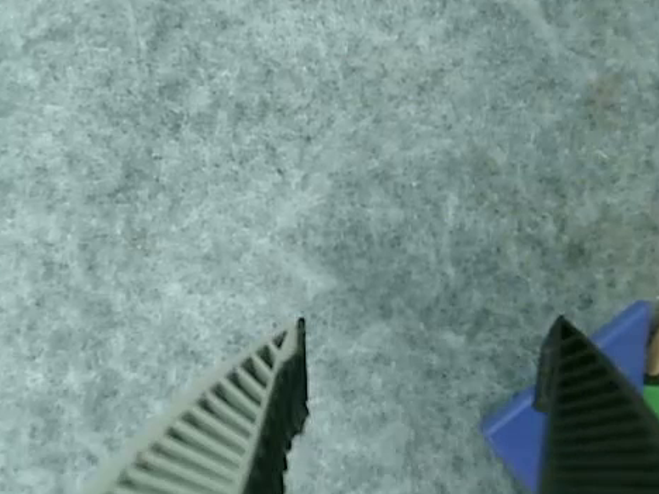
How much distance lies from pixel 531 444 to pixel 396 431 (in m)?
0.031

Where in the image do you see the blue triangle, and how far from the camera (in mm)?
(514, 429), 139 mm

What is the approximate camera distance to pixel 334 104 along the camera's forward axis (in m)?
0.155

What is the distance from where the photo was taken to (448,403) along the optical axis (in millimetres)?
151

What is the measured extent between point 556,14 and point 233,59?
7.9 centimetres

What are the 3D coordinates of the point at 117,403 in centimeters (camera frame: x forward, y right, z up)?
(15.6, -5.1, -3.7)

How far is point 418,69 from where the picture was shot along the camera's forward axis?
154mm

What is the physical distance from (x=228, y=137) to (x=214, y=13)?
0.030 m

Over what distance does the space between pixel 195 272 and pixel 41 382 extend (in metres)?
0.045

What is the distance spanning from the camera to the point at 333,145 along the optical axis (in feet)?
0.505

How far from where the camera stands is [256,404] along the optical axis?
0.341 ft

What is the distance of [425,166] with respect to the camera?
15.2cm

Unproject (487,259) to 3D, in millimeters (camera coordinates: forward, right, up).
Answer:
(151, 38, -3)

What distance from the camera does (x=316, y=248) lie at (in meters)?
0.153

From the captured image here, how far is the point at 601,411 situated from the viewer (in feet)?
0.320
